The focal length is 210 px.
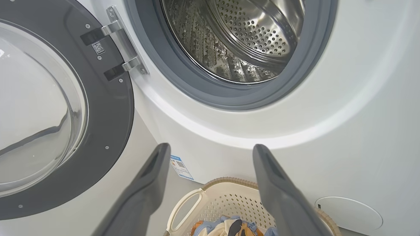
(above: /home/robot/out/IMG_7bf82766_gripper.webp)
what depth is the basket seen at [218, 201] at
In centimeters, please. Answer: Around 47cm.
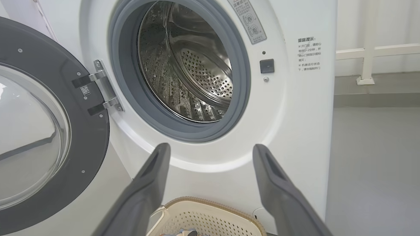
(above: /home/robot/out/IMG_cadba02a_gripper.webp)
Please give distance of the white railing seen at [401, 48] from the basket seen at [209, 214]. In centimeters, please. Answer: ~101cm
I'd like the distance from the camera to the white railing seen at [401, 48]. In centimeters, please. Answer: It's about 85cm away.
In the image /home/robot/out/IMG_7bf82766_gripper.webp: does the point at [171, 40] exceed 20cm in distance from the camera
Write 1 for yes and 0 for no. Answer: 1
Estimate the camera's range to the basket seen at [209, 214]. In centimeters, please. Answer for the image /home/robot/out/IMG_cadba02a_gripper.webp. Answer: Its depth is about 53cm.
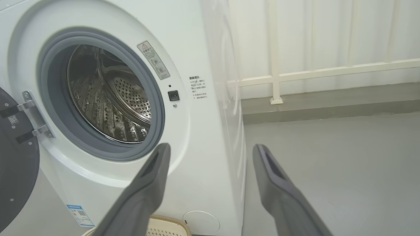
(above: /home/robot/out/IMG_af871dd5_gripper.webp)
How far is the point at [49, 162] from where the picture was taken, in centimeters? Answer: The point at [49, 162] sits about 58cm away.
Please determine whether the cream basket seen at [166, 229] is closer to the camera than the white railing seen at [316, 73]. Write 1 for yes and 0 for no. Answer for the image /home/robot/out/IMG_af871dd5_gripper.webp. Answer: 1
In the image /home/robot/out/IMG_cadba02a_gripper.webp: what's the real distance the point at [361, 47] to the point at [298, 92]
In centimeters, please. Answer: 88cm or so.
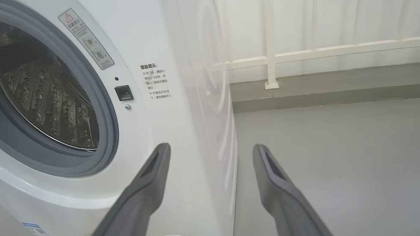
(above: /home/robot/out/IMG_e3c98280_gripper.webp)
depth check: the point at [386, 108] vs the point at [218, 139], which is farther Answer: The point at [386, 108] is farther.
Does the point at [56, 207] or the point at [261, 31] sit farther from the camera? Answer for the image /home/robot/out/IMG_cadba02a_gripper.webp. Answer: Probably the point at [56, 207].
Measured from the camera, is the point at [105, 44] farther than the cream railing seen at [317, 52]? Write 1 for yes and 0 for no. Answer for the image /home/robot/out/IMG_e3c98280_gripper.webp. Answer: 0
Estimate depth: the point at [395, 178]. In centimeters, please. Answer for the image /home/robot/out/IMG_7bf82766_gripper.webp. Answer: 27cm, roughly.
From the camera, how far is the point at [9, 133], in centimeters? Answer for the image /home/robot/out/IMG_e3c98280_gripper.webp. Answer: About 40cm.
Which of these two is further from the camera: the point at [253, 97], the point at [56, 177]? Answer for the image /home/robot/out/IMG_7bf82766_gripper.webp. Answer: That's the point at [56, 177].
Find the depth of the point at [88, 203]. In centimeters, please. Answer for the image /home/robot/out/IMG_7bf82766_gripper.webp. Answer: Depth: 73cm.
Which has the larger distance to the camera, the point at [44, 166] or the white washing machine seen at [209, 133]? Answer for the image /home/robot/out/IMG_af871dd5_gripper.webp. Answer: The point at [44, 166] is further away.
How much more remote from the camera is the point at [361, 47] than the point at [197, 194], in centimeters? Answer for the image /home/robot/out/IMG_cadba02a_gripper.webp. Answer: Roughly 37cm.
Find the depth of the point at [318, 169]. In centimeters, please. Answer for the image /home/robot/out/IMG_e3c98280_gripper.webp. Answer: It's about 69cm away.
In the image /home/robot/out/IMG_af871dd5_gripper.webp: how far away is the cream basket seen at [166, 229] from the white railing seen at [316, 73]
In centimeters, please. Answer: Somewhere around 101cm.
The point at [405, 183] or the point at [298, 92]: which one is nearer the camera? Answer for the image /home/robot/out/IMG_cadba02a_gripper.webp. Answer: The point at [298, 92] is the nearer one.
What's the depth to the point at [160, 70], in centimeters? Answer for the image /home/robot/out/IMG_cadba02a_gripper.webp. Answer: Roughly 69cm.
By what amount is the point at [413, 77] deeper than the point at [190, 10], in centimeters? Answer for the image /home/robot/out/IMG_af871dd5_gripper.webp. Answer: Roughly 79cm.
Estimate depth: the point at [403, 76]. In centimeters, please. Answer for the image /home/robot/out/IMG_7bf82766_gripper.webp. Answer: 20cm, roughly.
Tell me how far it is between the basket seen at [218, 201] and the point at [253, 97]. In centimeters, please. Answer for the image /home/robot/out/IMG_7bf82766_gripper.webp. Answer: That's roughly 26cm.
